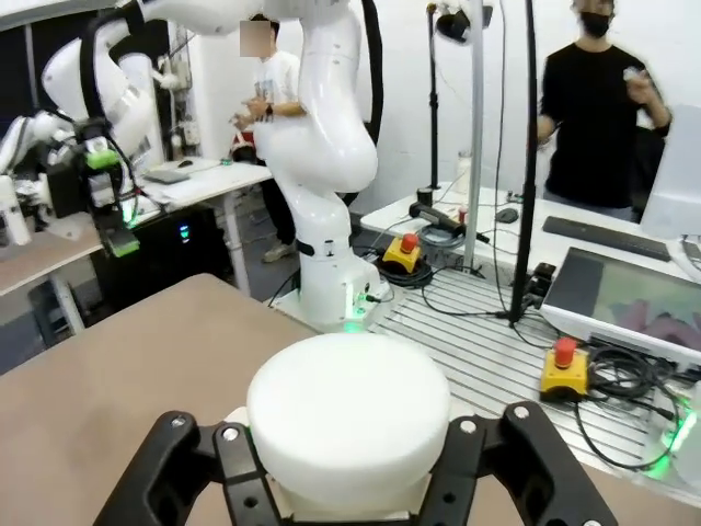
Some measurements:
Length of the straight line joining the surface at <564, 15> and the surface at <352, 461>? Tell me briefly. Looks like 2451 millimeters.
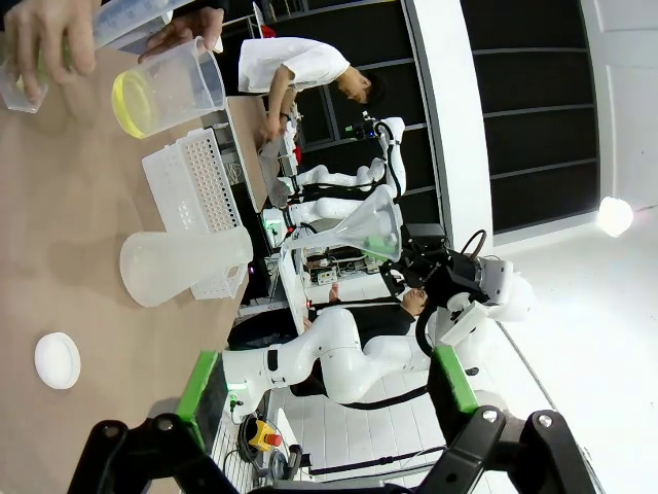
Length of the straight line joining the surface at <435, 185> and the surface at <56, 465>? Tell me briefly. Looks like 5056 millimeters.
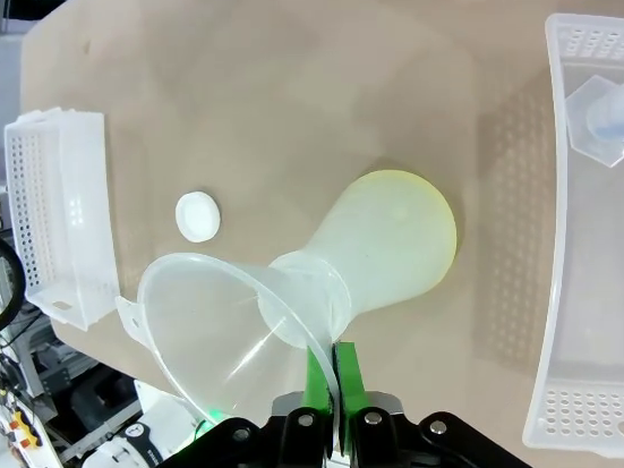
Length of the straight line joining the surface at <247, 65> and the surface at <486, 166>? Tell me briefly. Looks like 233 millimeters.
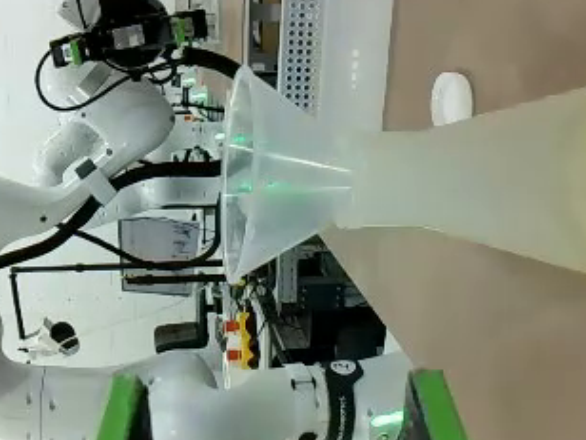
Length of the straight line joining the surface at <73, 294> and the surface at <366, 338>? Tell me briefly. Looks like 2391 millimeters.
